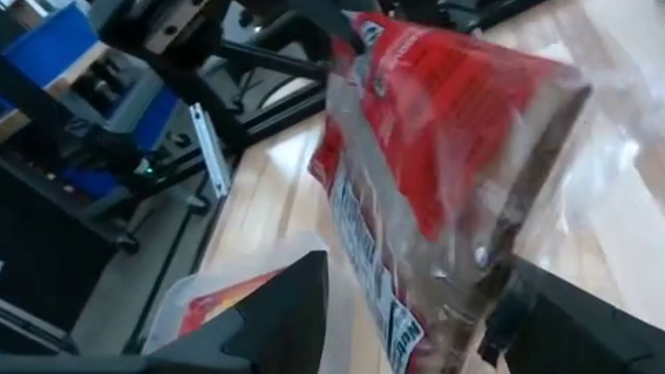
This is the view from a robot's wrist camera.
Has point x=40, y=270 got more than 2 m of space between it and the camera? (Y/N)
Y
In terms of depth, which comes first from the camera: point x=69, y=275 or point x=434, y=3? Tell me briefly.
Point x=434, y=3.
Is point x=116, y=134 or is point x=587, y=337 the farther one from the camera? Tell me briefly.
The more distant is point x=116, y=134.
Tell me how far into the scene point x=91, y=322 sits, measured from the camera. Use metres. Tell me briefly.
The depth is 2.60 m.
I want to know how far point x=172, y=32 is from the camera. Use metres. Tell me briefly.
Approximately 0.24 m.
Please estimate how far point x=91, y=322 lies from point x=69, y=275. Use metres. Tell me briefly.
About 0.33 m apart.
